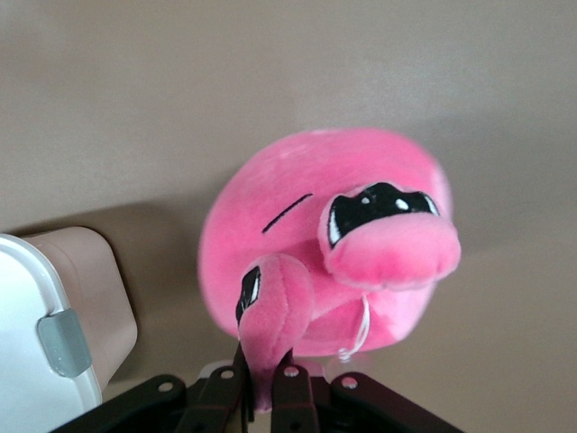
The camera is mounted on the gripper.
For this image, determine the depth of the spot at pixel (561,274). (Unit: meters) That's 0.430 m.
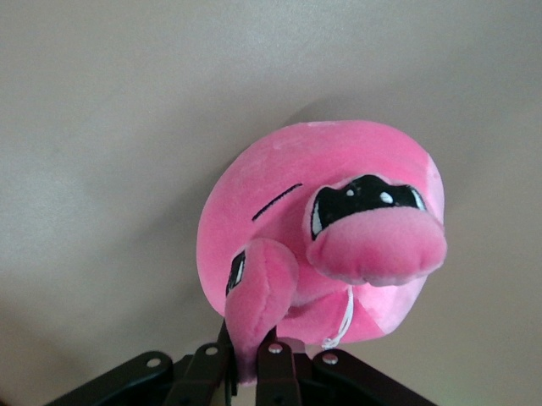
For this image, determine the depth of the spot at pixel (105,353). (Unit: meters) That's 0.374 m.
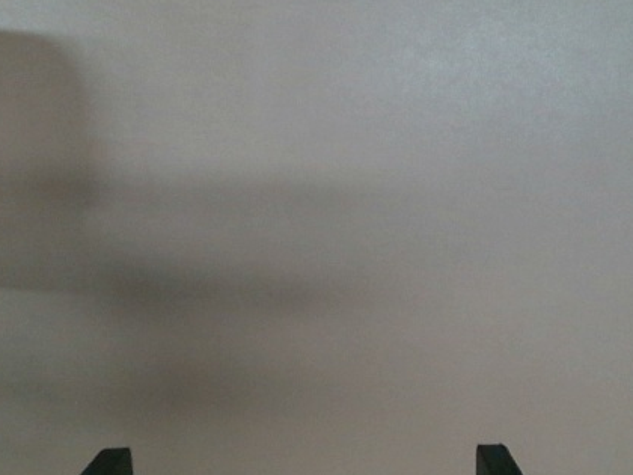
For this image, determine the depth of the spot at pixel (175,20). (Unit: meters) That's 0.549 m.
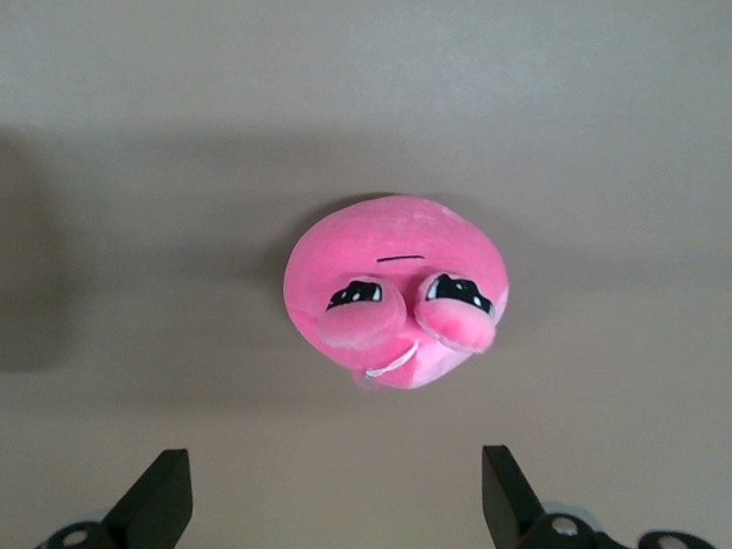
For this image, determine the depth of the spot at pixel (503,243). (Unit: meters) That's 0.480 m.
